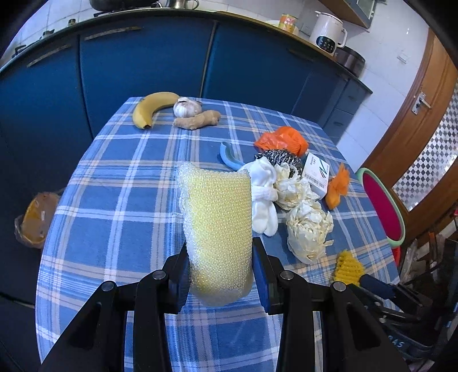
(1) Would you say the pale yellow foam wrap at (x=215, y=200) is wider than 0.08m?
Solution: No.
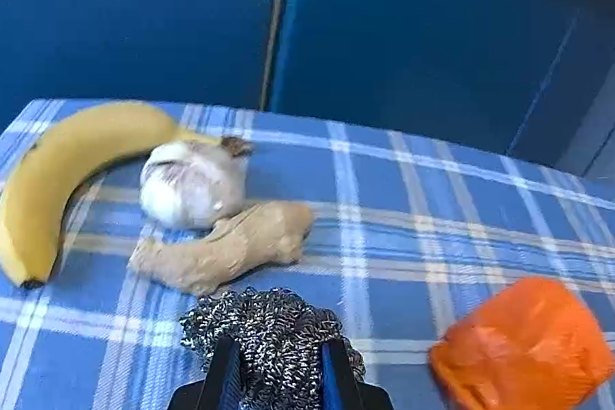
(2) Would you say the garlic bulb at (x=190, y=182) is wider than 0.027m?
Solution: Yes.
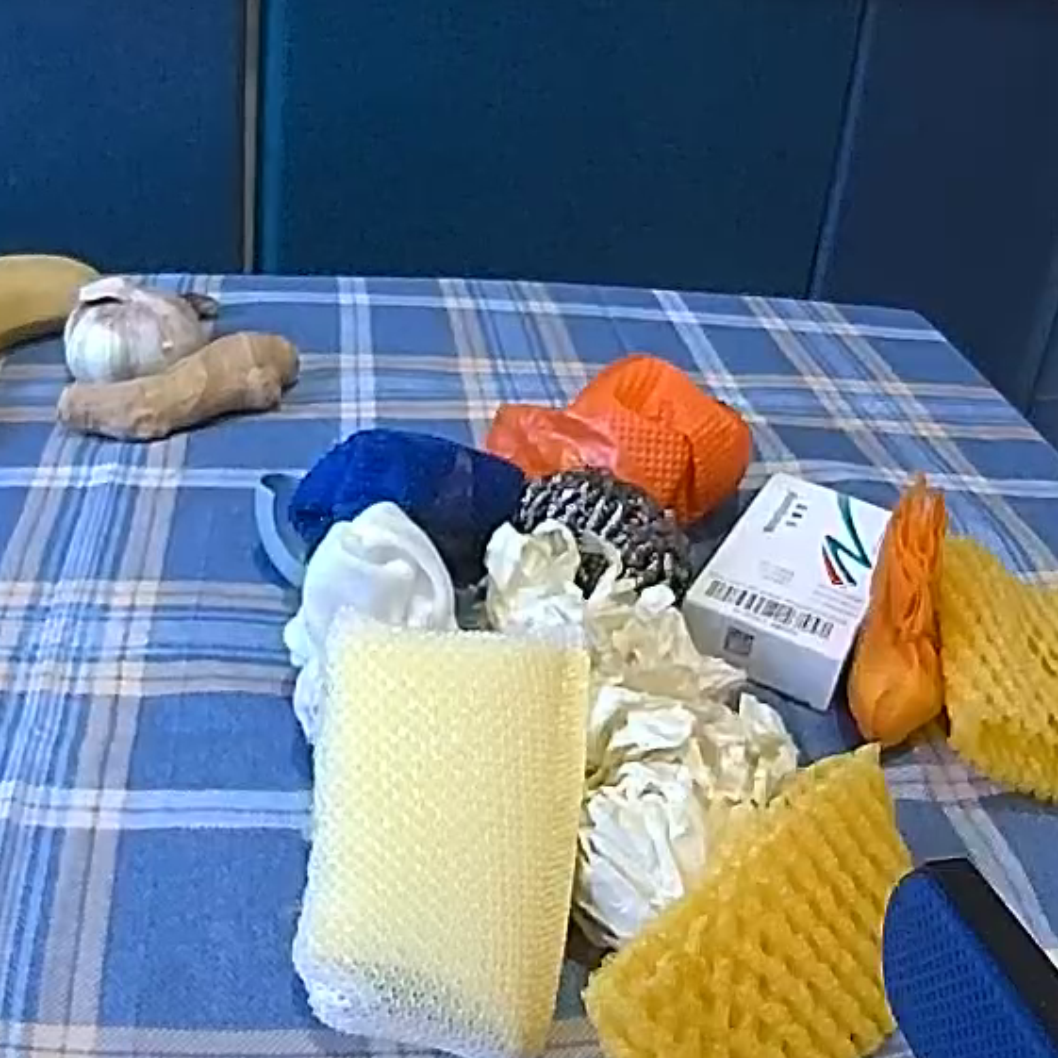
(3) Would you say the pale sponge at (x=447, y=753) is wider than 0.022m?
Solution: Yes.
